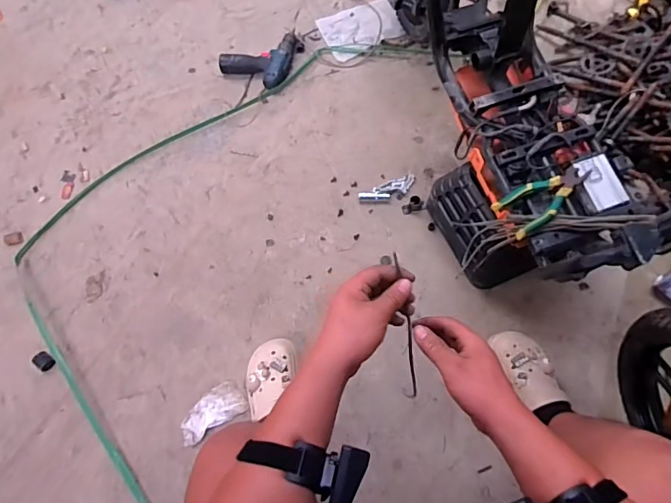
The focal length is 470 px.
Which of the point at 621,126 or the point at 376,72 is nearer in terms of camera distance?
the point at 621,126

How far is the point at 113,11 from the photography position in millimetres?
1485

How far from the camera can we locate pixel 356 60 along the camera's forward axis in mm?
1380

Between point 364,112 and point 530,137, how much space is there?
1.726ft

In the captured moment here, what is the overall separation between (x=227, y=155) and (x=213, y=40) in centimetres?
41.8

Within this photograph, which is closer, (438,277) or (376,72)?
(438,277)

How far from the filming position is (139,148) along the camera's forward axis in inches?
50.78

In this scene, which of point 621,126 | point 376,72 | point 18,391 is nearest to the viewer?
point 18,391

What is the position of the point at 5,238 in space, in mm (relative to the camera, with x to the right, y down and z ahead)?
(-819, -32, 1155)

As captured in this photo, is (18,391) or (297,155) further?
(297,155)

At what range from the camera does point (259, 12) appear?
4.860 feet

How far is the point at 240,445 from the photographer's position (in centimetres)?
46.2

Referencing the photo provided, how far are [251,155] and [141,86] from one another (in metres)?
0.422

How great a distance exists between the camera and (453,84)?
38.60 inches

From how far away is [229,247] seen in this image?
1.168m

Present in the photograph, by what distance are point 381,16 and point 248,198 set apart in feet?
2.325

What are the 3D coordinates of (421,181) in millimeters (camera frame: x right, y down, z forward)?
(225, -185, 1222)

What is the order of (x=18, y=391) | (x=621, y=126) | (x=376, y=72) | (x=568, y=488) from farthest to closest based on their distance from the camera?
1. (x=376, y=72)
2. (x=621, y=126)
3. (x=18, y=391)
4. (x=568, y=488)

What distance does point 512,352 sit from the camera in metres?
0.978

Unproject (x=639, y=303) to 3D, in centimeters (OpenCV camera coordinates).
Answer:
(71.5, 12.2, 109.3)

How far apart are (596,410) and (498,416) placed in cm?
69.2

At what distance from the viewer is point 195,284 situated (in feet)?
3.714

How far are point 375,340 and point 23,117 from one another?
136.4 centimetres
